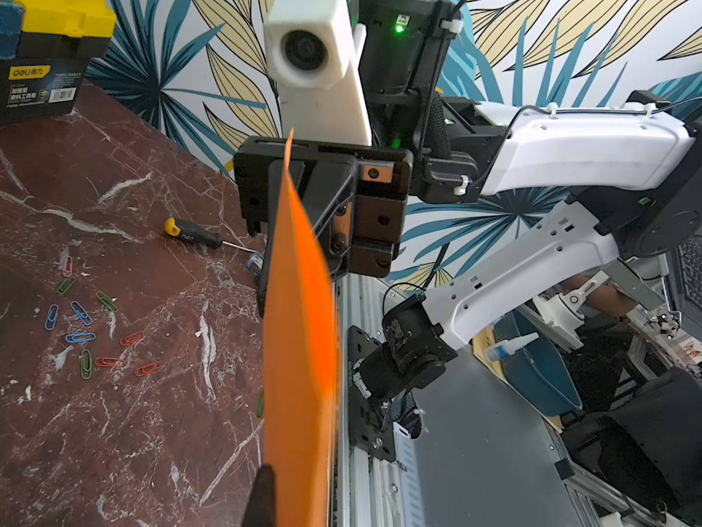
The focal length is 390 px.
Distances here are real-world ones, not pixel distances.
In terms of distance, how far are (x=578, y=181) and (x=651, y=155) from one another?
0.200 ft

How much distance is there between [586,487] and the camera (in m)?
0.838

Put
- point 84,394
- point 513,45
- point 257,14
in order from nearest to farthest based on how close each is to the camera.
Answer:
point 84,394
point 257,14
point 513,45

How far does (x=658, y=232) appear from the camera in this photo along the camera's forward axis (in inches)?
17.22

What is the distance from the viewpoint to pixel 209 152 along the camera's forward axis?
715mm

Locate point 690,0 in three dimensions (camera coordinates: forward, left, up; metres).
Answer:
(0.641, -0.463, 0.346)

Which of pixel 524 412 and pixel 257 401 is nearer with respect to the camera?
pixel 257 401

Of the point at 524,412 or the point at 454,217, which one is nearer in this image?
the point at 454,217

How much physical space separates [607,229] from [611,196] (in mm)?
32

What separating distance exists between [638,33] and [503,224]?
1.060 ft

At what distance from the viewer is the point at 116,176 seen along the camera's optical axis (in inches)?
19.62

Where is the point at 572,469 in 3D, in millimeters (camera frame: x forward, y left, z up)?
(820, -400, -360)

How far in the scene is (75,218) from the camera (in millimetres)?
408

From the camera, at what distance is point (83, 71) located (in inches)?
18.41

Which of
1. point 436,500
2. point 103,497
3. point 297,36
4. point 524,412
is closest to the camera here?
point 297,36

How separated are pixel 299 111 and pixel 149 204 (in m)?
0.403

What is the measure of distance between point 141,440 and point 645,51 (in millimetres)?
840

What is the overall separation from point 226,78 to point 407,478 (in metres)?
0.647

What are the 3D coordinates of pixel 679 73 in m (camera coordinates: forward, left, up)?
(0.693, -0.485, 0.272)

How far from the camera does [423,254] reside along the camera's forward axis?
86.2 centimetres

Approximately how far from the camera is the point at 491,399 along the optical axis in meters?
0.840

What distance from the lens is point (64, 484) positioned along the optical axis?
0.850 ft

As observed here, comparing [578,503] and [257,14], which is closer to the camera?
[257,14]
